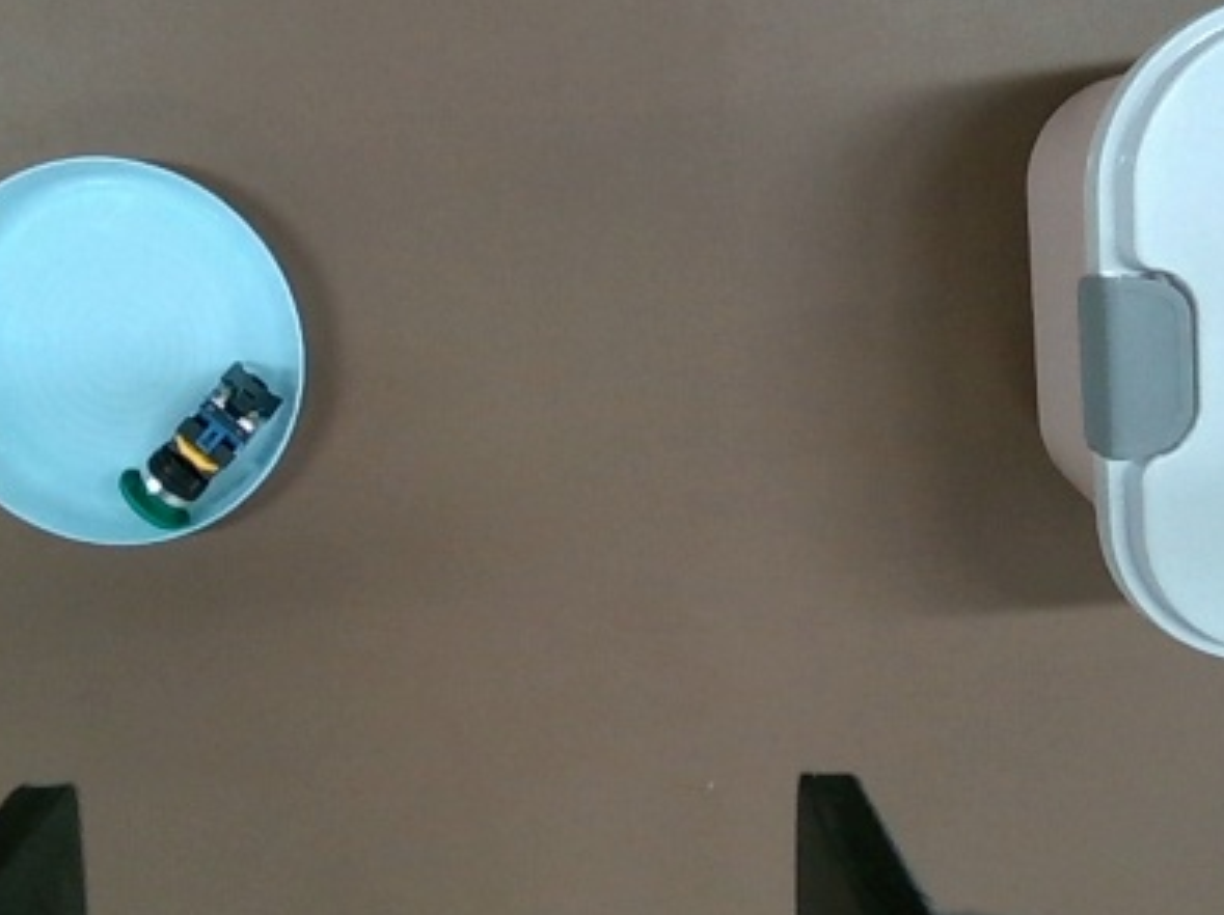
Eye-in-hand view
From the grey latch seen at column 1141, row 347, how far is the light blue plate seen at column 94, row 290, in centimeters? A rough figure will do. 45 cm
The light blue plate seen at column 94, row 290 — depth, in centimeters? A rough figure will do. 57 cm
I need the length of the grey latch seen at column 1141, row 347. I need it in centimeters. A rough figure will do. 6 cm
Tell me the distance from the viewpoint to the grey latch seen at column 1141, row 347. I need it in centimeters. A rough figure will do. 41 cm
